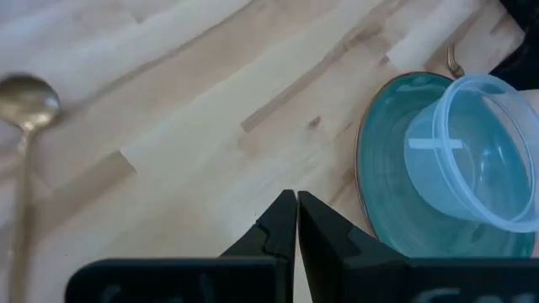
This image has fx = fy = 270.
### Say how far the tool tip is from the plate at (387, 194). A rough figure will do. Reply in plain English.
The distance separating the plate at (387, 194) from the fingertips is 214 mm.

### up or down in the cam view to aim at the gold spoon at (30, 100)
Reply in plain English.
To point straight at the gold spoon at (30, 100), the robot's hand shifts in its camera picture up.

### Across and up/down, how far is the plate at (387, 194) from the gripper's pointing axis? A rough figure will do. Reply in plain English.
The alignment correction needed for the plate at (387, 194) in gripper coordinates is 113 mm to the right and 83 mm down.

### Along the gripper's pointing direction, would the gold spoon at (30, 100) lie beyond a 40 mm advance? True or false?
True

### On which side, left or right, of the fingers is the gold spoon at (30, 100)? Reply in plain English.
Relative to the gripper, the gold spoon at (30, 100) is on the left.

